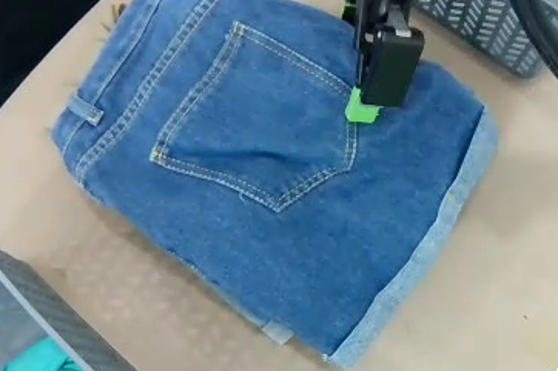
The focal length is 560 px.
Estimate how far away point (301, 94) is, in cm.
39.7
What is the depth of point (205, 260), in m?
0.38
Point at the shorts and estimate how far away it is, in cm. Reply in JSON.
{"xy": [281, 147], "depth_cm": 39.0}
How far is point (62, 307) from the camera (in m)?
0.43
